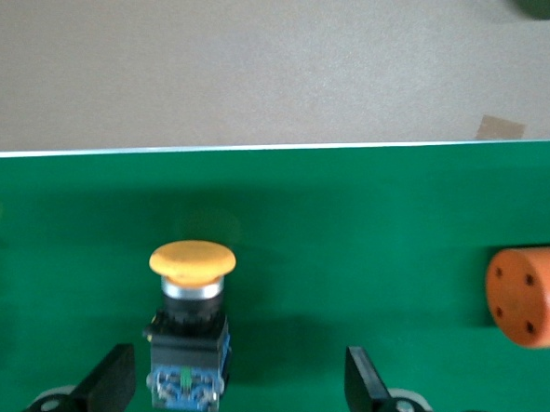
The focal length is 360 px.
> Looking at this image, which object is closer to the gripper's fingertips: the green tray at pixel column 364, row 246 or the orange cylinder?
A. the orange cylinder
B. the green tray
B.
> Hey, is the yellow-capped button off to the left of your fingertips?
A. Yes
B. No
A.
